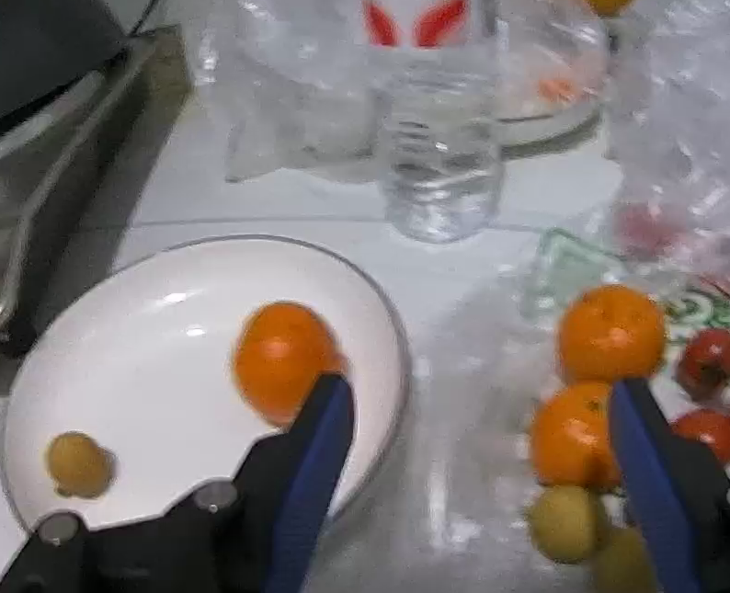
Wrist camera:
Query: Which is nearest the camera out of pixel (678, 68) and pixel (504, 110)?
Result: pixel (678, 68)
Query: Which is nearest the camera out of pixel (670, 504) and pixel (128, 427)?
Result: pixel (670, 504)
Query: Which is nearest the camera out of pixel (423, 202) and pixel (504, 161)?
Result: pixel (423, 202)
Query: What's the z-distance of pixel (177, 293) from the camera?
Result: approximately 27.1 cm
